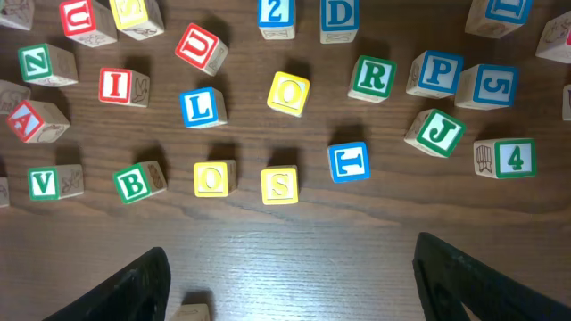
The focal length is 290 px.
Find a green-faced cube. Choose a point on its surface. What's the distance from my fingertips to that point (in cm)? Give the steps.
Where the fingertips would meet: pixel (281, 265), depth ~ 9.5 cm
Green-faced cube: pixel (373, 70), depth ~ 23.2 cm
Forward = object depth - fingertip depth = 23.2 - 9.5 = 13.7 cm
Right of the fingertips ~ 7.3 cm
Down from the fingertips ~ -10.6 cm
Total distance = sqrt(forward**2 + right**2 + down**2) = sqrt(13.7**2 + 7.3**2 + (-10.6)**2) = 18.8 cm
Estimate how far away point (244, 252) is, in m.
0.283
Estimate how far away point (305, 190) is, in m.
0.273
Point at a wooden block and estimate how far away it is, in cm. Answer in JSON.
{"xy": [37, 120], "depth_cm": 26.2}
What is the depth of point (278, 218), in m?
0.277
